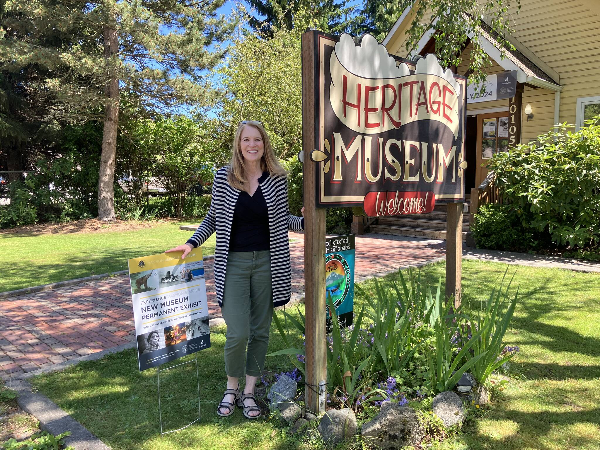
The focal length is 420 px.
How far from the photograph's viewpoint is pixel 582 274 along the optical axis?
6.48m

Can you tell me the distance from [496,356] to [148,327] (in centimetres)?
233

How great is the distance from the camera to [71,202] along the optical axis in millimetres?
15141

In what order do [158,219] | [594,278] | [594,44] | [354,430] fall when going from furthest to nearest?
1. [158,219]
2. [594,44]
3. [594,278]
4. [354,430]

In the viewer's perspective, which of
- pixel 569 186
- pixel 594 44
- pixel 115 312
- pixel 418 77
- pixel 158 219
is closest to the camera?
pixel 418 77

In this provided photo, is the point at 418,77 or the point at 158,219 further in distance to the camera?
the point at 158,219

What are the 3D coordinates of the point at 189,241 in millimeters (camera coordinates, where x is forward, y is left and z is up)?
(2797, 733, -111)

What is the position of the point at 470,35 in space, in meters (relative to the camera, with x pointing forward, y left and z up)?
(11.34, -4.56, 5.07)

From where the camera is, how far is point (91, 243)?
1077 cm

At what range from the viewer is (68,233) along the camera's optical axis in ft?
42.6

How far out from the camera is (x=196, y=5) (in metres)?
14.6

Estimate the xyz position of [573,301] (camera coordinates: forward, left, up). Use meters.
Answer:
(5.12, -3.31, -0.93)

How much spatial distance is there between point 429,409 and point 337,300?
3.08ft

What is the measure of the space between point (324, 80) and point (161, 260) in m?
1.47

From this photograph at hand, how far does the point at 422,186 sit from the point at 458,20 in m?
4.90

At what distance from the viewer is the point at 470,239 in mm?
8820

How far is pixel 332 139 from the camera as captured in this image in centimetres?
250

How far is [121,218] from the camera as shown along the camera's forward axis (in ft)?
51.4

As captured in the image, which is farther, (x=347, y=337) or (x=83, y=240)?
(x=83, y=240)

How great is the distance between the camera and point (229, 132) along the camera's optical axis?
1859 cm

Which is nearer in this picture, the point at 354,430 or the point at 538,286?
the point at 354,430

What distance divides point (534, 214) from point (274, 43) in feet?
50.1

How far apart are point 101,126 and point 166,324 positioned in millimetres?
15097
